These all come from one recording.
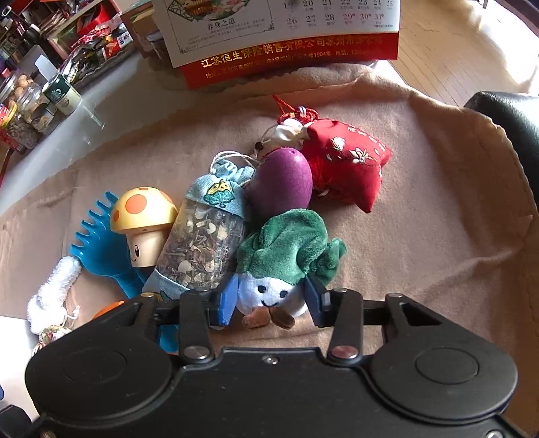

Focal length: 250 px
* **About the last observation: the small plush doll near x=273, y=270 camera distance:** 0.134 m
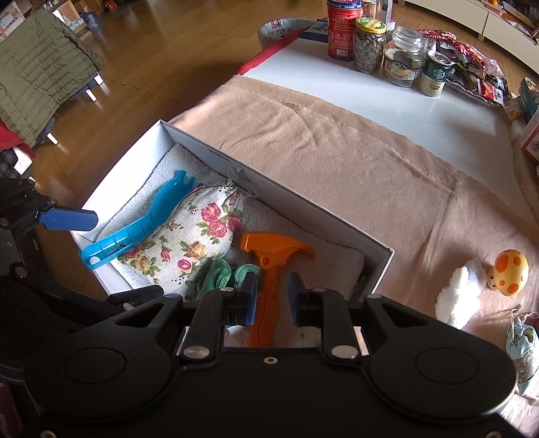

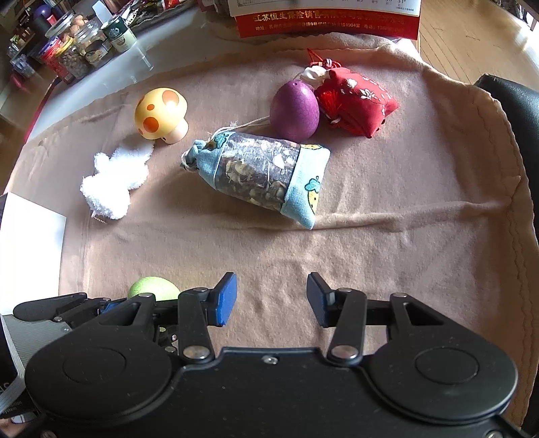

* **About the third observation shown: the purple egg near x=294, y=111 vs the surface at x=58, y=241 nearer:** the purple egg near x=294, y=111
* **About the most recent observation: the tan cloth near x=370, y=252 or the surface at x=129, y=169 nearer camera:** the tan cloth near x=370, y=252
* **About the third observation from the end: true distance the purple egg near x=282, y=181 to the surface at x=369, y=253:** 0.089 m
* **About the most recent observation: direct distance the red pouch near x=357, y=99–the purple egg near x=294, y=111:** 0.059 m
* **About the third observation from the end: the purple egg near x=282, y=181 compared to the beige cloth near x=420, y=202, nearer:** the purple egg
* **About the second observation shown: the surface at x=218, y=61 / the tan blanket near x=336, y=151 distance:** 1.135 m
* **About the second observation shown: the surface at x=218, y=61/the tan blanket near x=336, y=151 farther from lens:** the surface at x=218, y=61
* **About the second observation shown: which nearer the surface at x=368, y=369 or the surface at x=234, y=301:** the surface at x=368, y=369
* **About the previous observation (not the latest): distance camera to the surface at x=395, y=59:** 0.344 m
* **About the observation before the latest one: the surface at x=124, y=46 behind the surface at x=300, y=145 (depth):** 1.174 m
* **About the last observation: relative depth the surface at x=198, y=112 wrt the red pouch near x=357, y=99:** 0.073 m
